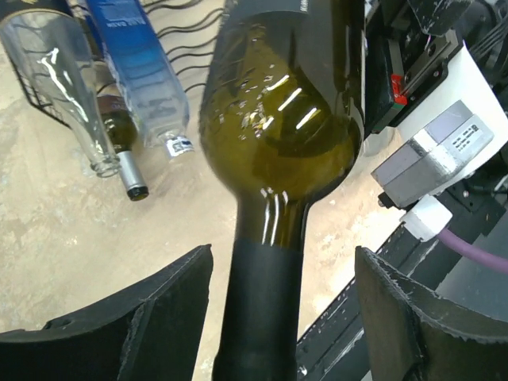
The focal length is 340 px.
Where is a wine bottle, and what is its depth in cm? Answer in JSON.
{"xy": [40, 32], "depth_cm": 38.5}
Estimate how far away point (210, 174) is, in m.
0.558
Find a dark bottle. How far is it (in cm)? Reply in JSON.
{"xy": [282, 110], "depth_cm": 13.1}
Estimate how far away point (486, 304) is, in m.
0.573
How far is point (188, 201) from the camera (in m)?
0.547
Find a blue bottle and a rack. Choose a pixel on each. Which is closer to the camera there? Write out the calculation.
Blue bottle: pixel (152, 91), depth ≈ 40.3 cm
Rack: pixel (187, 40), depth ≈ 58.9 cm
Depths: 40.3 < 58.9
Answer: blue bottle
